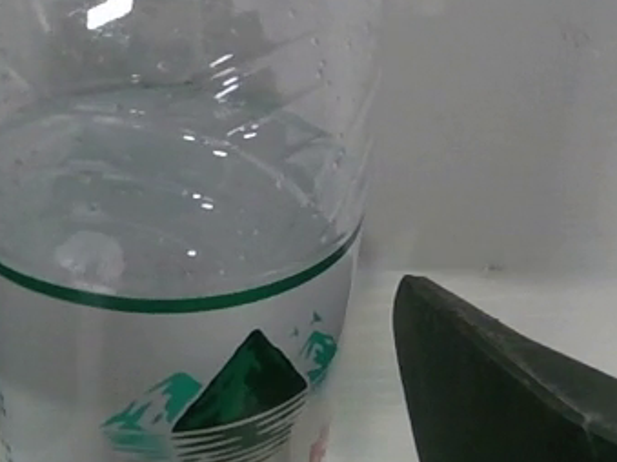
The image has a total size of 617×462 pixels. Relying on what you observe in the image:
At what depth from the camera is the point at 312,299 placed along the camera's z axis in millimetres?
116

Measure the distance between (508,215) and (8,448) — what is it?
0.10 m

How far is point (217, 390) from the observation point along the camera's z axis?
109 mm

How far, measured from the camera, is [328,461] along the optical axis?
7.76 inches

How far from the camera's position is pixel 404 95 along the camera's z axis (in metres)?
0.14

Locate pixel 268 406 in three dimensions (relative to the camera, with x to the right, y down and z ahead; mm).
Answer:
(-6, 25, 116)

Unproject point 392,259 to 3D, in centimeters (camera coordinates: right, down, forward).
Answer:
(1.6, 0.6, 16.3)

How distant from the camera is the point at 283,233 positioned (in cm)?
11.0

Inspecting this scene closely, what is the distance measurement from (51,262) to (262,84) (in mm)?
56

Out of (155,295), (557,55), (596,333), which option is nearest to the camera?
(155,295)

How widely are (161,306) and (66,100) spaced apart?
59 mm

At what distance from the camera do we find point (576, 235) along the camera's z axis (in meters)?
0.16

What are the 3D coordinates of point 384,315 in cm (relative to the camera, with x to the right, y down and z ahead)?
(1.5, 1.8, 17.1)

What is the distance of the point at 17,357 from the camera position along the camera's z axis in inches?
4.24

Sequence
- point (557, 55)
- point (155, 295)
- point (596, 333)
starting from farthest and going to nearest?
1. point (596, 333)
2. point (557, 55)
3. point (155, 295)

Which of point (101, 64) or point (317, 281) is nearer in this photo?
point (317, 281)

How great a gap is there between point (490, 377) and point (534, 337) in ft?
0.24

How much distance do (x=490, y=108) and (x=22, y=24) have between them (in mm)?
86

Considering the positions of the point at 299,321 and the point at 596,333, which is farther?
the point at 596,333

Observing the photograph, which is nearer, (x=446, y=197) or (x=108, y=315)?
(x=108, y=315)

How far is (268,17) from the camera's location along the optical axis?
13.6 cm

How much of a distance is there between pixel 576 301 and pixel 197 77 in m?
0.09

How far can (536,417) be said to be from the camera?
0.293ft
